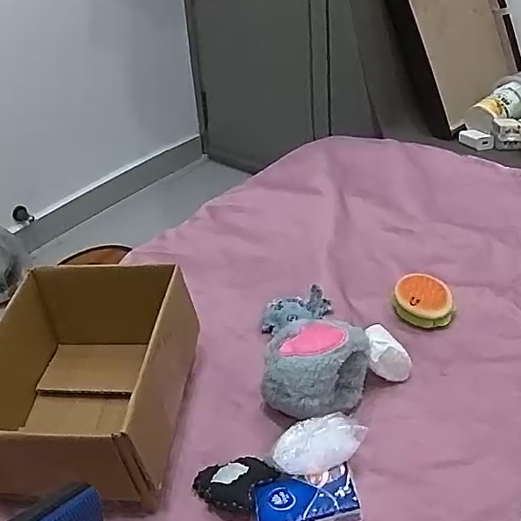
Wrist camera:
Question: Suppose each object is pasted where the other one was. Is the black pouch located at [231, 485] now to the right or left of the blue tissue pack located at [310, 504]?
Answer: Right.

Question: If you read the photo like a line of Hebrew text, does the leaning tray located at [437, 15] come before or after the middle?
Answer: Before.

Question: To have a horizontal scan of the image reach the orange burger-like toy located at [424, 300] before the black pouch located at [231, 485], should it begin at the right or left edge?
Answer: Right.

Question: In a horizontally flipped copy of this photo, which side of the orange burger-like toy located at [424, 300] would the blue tissue pack located at [310, 504] be on: left or right?
Answer: Right.

